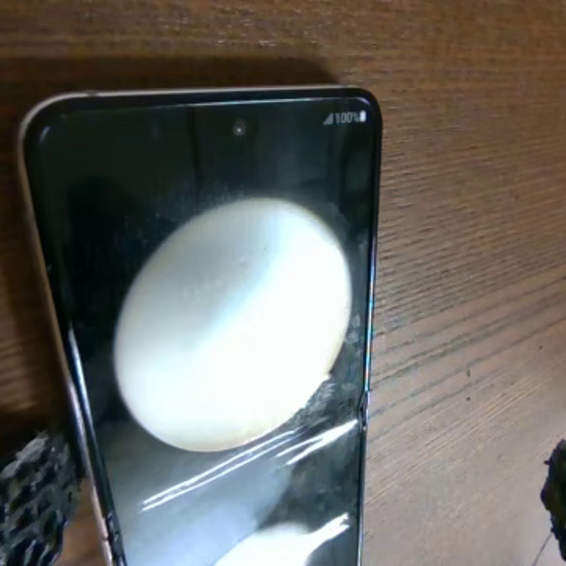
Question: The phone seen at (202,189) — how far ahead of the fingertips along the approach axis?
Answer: Around 1.4 centimetres.

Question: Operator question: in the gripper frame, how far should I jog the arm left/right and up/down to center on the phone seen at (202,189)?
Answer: 1.9 centimetres to the left, 4.9 centimetres up.

